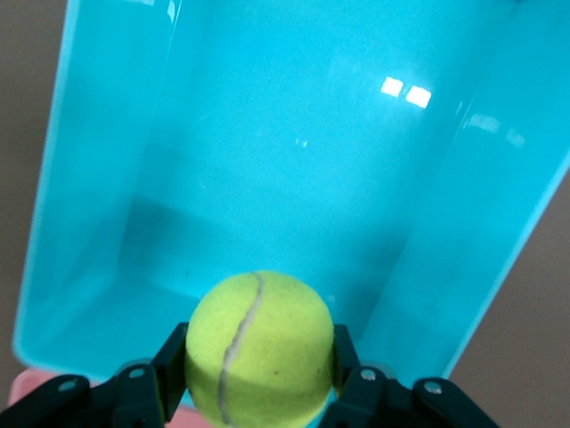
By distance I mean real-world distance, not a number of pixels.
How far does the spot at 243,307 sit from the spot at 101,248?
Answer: 16.4 centimetres
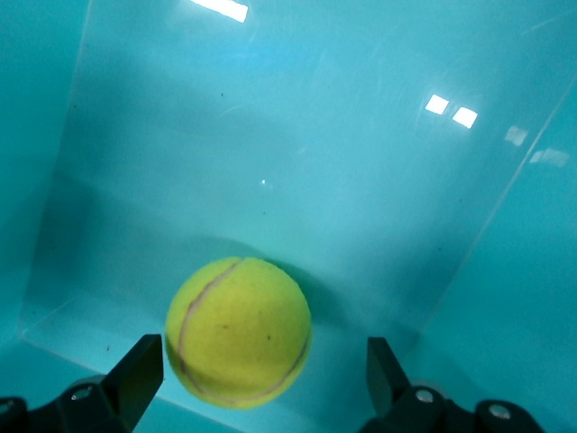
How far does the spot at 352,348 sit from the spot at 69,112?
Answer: 20.3 centimetres
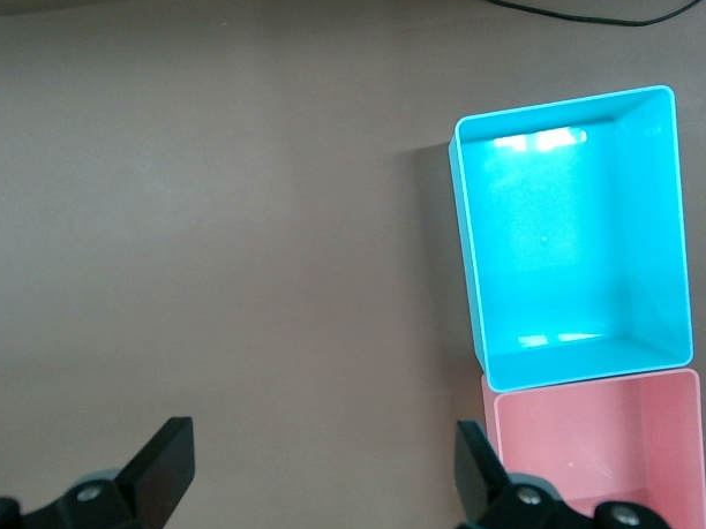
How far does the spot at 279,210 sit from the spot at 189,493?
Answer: 44.5 centimetres
